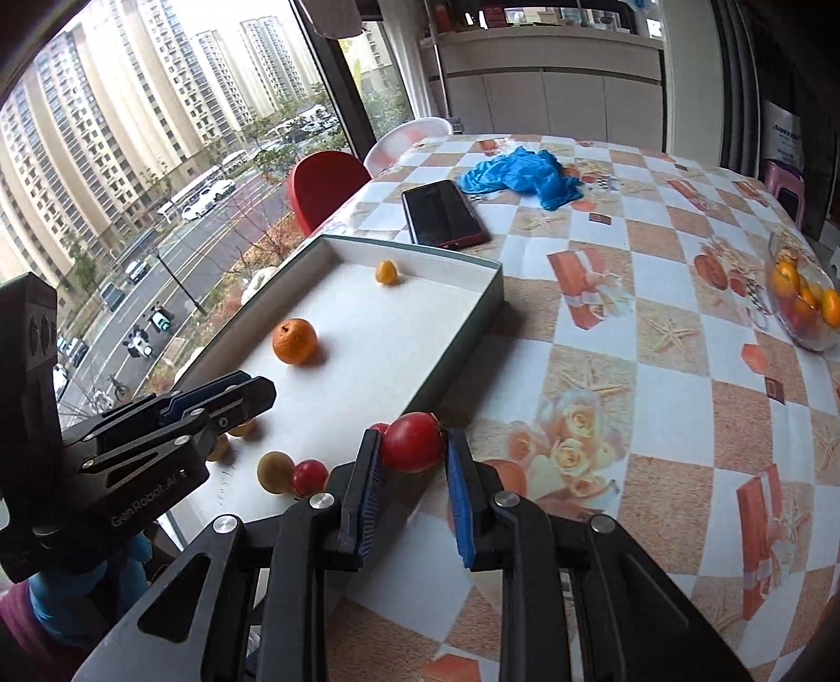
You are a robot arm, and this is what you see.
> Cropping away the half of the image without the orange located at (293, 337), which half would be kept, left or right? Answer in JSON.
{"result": "left"}
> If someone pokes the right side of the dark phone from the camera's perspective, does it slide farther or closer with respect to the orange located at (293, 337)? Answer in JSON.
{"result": "closer"}
